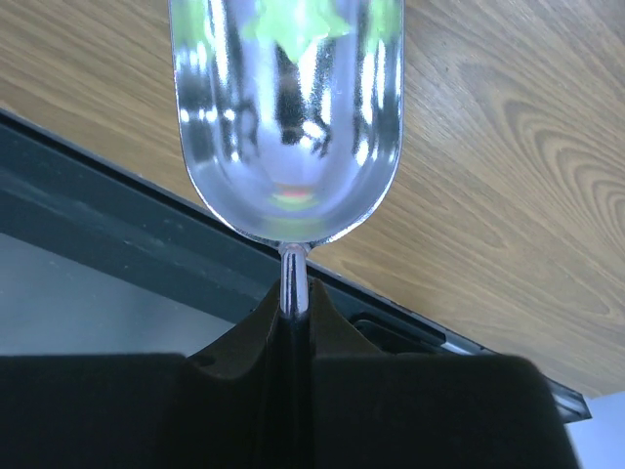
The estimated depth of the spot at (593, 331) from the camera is 0.38 meters.
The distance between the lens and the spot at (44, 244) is 0.34 meters.
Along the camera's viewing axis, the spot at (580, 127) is 0.22 meters out.
